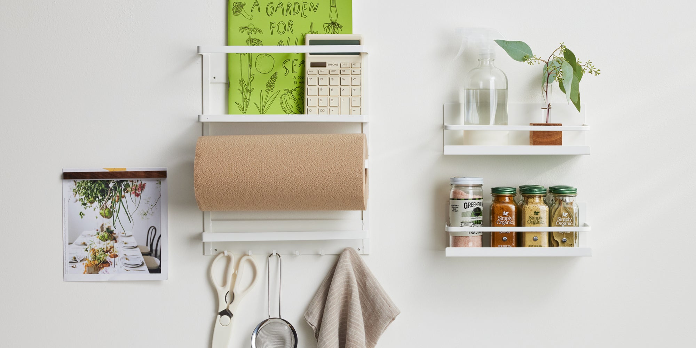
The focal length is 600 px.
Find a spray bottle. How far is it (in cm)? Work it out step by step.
Pixel: (482, 87)
Endpoints: (478, 28), (486, 143)
Span in the image = sqrt((486 - 478)**2 + (143 - 28)**2) = 115 px
Actual span ~ 19.7 cm
Distance from the camera = focal length * actual span / span in the image = 600 * 19.7 / 115 = 102.8 cm
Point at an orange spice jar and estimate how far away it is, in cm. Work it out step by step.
Pixel: (503, 216)
Endpoints: (503, 186), (503, 247)
Span in the image = 247 - 186 = 61 px
Actual span ~ 10.1 cm
Distance from the camera = focal length * actual span / span in the image = 600 * 10.1 / 61 = 99.3 cm
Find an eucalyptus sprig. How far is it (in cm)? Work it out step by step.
Pixel: (553, 69)
Endpoints: (496, 39), (578, 82)
Span in the image = sqrt((578 - 496)**2 + (82 - 39)**2) = 93 px
Actual span ~ 15.6 cm
Distance from the camera = focal length * actual span / span in the image = 600 * 15.6 / 93 = 100.6 cm
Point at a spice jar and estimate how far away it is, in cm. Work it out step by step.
Pixel: (465, 211)
Endpoints: (465, 246), (466, 176)
Span in the image = sqrt((466 - 465)**2 + (246 - 176)**2) = 70 px
Actual span ~ 11.6 cm
Distance from the camera = focal length * actual span / span in the image = 600 * 11.6 / 70 = 99.4 cm
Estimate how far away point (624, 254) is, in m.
1.06
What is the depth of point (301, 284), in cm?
105.8
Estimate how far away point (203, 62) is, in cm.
104.6
